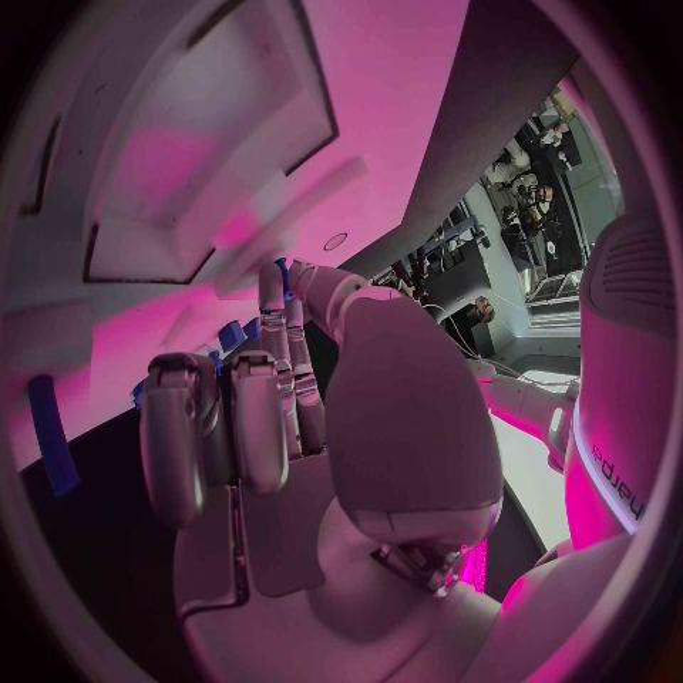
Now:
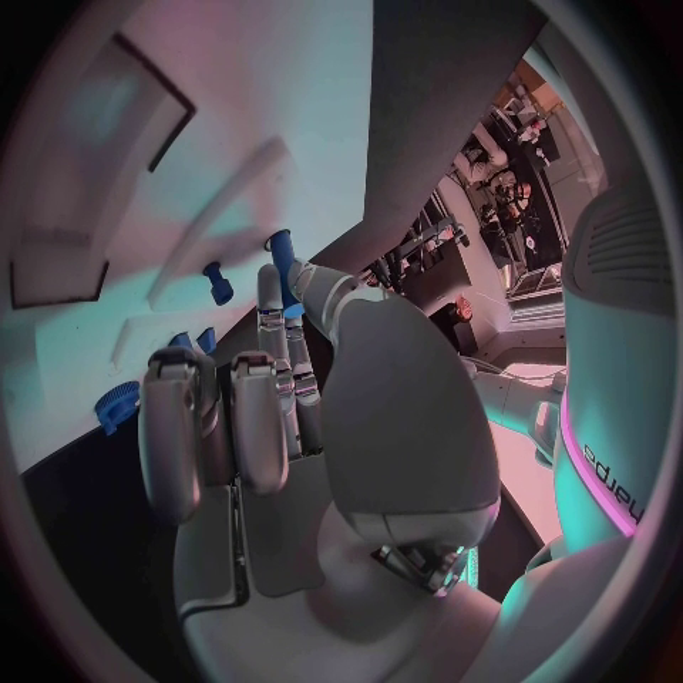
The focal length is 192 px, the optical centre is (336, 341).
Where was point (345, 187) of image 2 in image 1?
[395, 197]
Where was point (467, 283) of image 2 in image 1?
[487, 286]
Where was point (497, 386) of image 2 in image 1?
[515, 389]
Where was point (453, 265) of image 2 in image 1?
[473, 266]
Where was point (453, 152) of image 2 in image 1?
[485, 165]
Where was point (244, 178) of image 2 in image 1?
[328, 187]
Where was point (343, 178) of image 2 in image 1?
[396, 190]
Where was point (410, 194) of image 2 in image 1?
[443, 201]
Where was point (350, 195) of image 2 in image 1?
[397, 204]
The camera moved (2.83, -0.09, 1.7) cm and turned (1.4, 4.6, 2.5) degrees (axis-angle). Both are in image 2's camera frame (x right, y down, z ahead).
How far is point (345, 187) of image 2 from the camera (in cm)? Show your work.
Same point in image 1: (395, 197)
Lens distortion: too large to triangulate
Depth ≈ 13.2 cm
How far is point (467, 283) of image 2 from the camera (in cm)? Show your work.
Same point in image 1: (487, 286)
Lens distortion: too large to triangulate
Depth ≈ 125.4 cm
